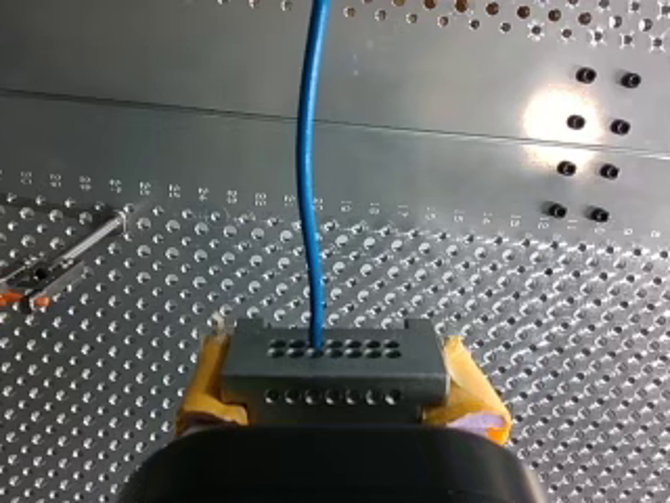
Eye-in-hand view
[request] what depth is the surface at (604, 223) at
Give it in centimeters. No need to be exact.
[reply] Roughly 45 centimeters from the viewpoint.
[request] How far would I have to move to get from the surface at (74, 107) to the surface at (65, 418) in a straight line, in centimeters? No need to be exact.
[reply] About 24 centimeters.
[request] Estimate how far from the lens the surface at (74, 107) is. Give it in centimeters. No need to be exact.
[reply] Its depth is about 42 centimeters.
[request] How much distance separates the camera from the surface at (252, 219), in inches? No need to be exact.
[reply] Approximately 17 inches.
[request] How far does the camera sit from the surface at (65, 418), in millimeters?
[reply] 485 millimeters or so.
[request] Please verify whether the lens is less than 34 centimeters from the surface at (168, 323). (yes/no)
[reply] no
